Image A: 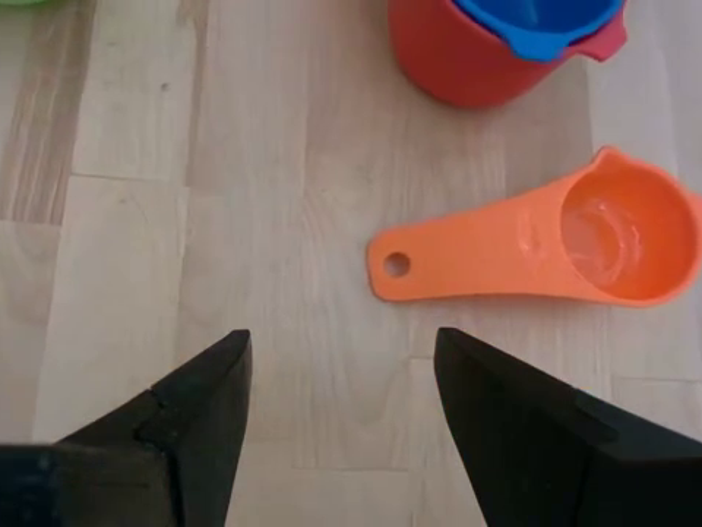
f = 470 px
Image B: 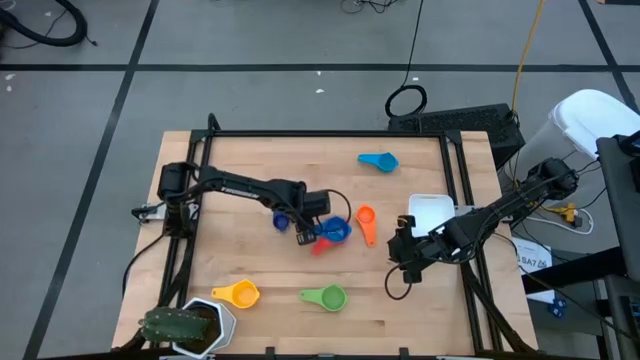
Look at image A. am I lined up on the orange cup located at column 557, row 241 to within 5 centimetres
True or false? false
